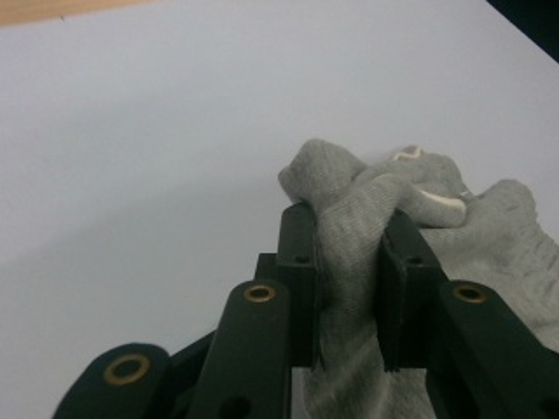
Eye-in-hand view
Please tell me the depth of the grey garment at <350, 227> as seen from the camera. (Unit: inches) 3.6 in
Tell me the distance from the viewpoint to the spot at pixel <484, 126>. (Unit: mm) 290 mm
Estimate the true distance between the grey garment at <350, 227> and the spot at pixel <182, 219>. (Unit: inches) 5.0 in
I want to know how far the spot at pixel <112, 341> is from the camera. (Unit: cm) 16.5 cm
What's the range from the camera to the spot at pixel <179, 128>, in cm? 22.7 cm
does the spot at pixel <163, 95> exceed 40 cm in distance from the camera no
